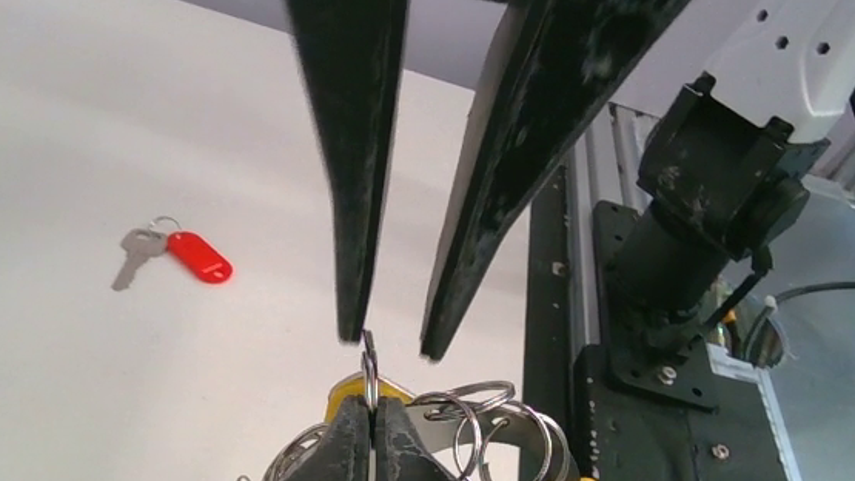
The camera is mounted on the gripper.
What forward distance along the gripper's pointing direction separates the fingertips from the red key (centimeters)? 20.1
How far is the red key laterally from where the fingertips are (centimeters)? left by 10.1
